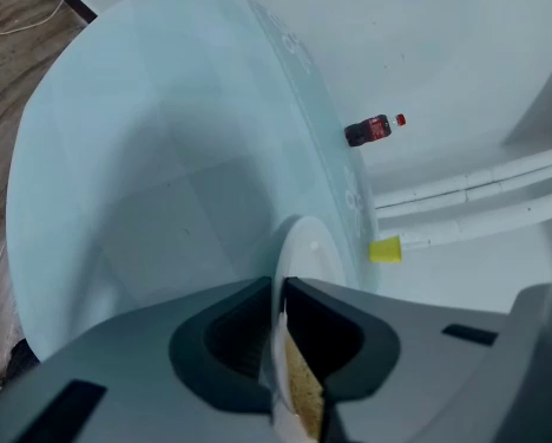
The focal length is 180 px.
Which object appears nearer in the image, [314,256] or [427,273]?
[314,256]

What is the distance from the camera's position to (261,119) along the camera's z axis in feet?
0.431

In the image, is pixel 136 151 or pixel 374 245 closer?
pixel 136 151

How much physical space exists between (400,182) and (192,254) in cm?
106.3

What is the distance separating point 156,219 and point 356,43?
76.6 centimetres

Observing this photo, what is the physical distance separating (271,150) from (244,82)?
0.064 meters

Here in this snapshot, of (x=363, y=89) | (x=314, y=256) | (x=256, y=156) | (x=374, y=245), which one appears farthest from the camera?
(x=363, y=89)

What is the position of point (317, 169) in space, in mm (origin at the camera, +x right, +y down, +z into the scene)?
(53, -64, 214)

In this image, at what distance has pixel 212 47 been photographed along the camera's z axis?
0.303 ft

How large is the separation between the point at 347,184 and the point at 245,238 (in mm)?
285

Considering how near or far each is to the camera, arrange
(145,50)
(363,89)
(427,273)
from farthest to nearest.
(427,273)
(363,89)
(145,50)

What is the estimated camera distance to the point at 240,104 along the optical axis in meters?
0.112

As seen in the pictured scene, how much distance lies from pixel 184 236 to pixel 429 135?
1.061 metres

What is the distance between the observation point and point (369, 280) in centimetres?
38.6

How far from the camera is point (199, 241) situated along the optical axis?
0.263 ft

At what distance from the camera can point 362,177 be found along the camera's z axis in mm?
514

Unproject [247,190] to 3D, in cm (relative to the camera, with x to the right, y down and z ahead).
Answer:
(-1.8, -1.9, 11.0)

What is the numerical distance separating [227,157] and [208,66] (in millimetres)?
69

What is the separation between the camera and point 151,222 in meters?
0.063

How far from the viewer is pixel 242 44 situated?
12.2 cm

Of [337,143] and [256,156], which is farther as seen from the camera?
[337,143]

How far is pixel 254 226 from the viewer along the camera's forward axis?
0.365 ft

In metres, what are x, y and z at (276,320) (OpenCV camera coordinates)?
(0.001, 0.067, 0.114)
